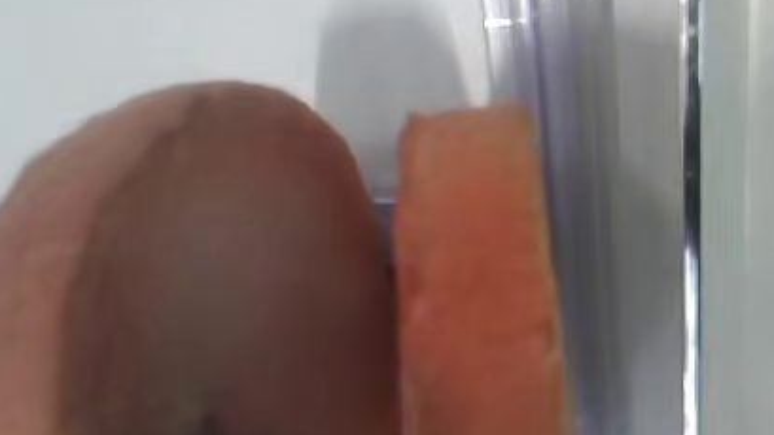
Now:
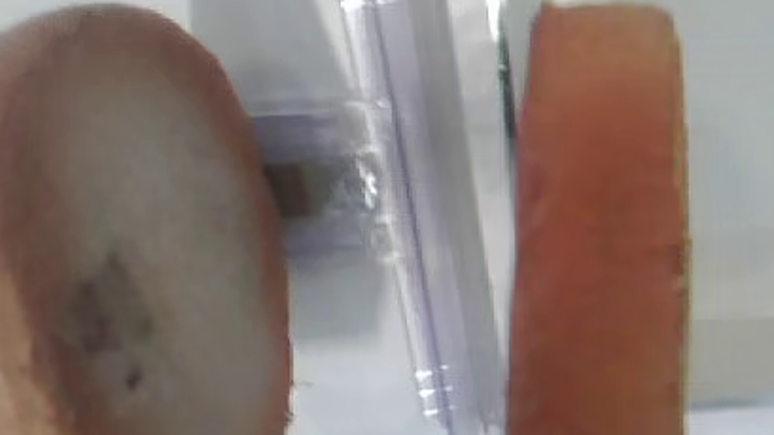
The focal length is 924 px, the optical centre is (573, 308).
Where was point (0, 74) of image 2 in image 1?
[83, 186]
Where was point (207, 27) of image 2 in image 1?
[331, 97]
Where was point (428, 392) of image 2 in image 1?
out of view
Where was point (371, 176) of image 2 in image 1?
hidden
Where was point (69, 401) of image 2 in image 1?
out of view
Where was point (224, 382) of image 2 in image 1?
out of view
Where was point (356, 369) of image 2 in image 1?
out of view
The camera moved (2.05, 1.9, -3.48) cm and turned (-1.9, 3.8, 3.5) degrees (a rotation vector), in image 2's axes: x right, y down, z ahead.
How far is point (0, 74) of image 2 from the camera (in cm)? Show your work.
Match in image 1: (83, 186)
Lens distortion: small
With the camera's turn undone = (83, 186) rotated by (1.9, -3.8, -3.5) degrees = (-9, 183)
Shift in y = 183 - 74 = 109 px
Pixels from centre = 183 - 308 = -125 px
Depth = (focal length × move down - pixels from centre × move ahead) / shift = (924 × 1.9 - (-125) × (-3.48)) / 109 = (1755.6 - 435) / 109 = 1320.6 / 109 = 12.1 cm
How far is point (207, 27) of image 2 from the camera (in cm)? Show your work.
Match in image 1: (331, 97)
Lens distortion: small
With the camera's turn undone = (331, 97) rotated by (1.9, -3.8, -3.5) degrees = (248, 77)
Shift in y = 77 - 27 = 50 px
Pixels from centre = 77 - 308 = -231 px
Depth = (focal length × move down - pixels from centre × move ahead) / shift = (924 × 1.9 - (-231) × (-3.48)) / 50 = (1755.6 - 803.88) / 50 = 951.72 / 50 = 19.0 cm
